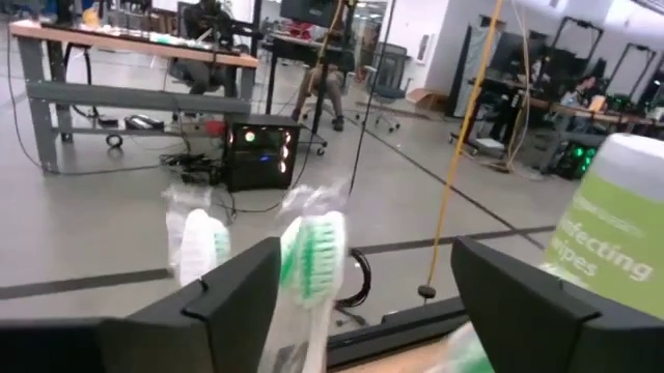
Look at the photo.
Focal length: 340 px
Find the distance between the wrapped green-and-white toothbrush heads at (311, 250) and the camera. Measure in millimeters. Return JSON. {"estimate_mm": 120}
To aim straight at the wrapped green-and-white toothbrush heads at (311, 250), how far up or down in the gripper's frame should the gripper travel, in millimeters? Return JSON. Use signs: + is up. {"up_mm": -6}
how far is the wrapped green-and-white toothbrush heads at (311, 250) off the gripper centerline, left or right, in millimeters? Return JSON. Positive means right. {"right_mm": -18}
